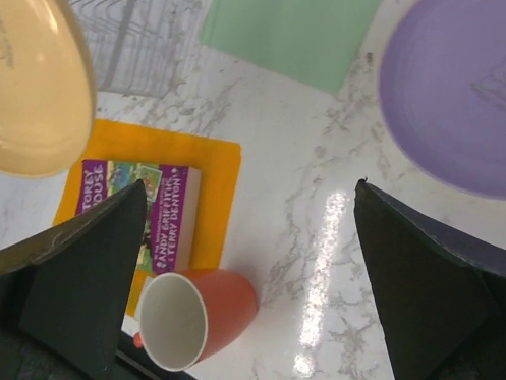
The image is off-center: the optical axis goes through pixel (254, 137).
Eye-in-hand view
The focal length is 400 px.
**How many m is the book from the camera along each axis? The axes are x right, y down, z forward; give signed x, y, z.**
[-0.099, 0.059, 0.475]

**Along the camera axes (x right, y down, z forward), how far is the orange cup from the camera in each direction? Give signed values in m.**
[-0.064, 0.177, 0.402]

